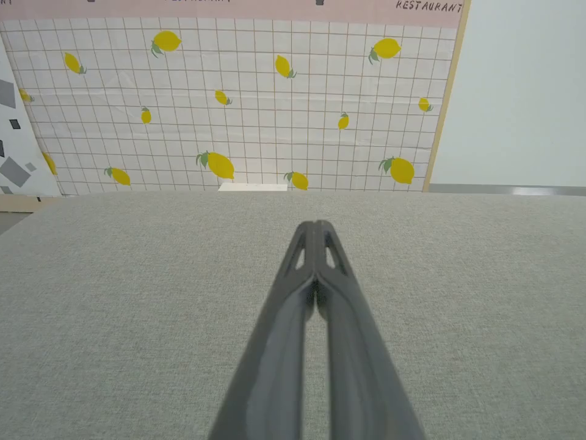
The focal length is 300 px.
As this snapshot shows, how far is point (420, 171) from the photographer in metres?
0.964

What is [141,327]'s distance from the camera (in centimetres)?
25.3

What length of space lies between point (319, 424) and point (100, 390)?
15.3cm

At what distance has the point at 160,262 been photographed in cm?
32.3

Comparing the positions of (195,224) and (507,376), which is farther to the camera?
(195,224)

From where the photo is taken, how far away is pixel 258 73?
827 millimetres

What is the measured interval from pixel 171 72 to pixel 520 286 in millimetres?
926

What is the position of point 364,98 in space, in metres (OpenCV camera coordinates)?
(0.206, -0.354, 0.851)

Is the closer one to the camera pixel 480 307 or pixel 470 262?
pixel 480 307

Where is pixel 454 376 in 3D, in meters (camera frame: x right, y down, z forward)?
(0.116, 0.113, 0.211)

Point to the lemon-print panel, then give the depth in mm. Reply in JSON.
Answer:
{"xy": [232, 110], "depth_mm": 885}

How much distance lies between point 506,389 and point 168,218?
39.2 centimetres

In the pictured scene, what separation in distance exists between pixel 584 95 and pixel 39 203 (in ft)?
6.550

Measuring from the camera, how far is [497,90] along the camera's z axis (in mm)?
976

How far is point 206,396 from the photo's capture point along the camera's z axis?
0.677 feet

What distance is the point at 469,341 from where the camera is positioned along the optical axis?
0.233 metres

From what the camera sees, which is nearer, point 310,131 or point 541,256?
point 541,256

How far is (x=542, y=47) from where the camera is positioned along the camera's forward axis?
89.9cm
